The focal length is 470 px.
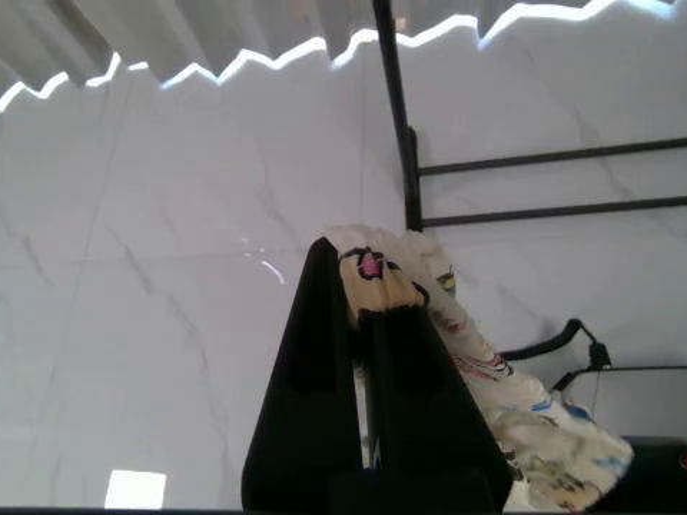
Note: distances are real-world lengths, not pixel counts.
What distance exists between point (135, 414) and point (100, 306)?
0.31m

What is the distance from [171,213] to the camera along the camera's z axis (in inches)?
49.26

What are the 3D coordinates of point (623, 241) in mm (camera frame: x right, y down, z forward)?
(582, -34, 1014)

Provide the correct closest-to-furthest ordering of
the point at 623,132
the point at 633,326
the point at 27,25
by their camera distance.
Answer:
the point at 633,326 → the point at 623,132 → the point at 27,25

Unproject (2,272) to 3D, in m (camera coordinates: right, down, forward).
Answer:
(-0.996, 0.044, 1.271)

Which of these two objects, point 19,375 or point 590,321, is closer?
point 590,321

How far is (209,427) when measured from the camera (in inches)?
39.46

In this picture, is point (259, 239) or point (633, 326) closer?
point (633, 326)

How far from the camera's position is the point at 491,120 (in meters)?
1.19

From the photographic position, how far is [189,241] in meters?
1.21

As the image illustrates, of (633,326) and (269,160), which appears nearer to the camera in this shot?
(633,326)

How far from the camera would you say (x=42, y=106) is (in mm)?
1505

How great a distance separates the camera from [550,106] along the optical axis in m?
1.17

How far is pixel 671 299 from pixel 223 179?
1061 millimetres

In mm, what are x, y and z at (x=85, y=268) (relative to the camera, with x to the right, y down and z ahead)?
(-716, 30, 1229)

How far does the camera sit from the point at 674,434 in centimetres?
64.4

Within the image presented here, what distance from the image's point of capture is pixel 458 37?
1298mm

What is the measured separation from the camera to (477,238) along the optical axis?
1.07m

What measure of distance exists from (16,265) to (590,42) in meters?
1.67

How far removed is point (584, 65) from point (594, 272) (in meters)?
0.55

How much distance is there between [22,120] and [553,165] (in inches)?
64.88

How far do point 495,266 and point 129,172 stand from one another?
3.428ft

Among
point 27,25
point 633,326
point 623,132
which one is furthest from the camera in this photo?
point 27,25
